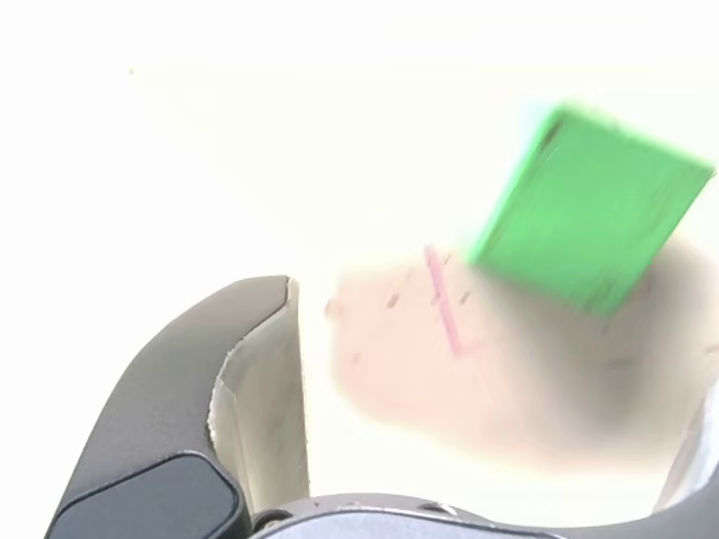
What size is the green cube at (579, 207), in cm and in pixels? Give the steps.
True size: about 4.0 cm
Endpoints: (516, 172), (657, 251)
Size in pixels = sqrt((657 - 516)^2 + (251 - 172)^2) = 162 px
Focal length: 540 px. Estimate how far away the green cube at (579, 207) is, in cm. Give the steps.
Depth = focal length * true size / size in pixels = 540 * 4.0 / 162 = 13.3 cm
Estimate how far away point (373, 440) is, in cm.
21.3
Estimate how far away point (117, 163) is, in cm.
18.0
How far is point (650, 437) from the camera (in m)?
0.195
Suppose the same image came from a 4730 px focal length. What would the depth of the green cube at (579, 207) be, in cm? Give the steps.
Depth = focal length * true size / size in pixels = 4730 * 4.0 / 162 = 116.8 cm
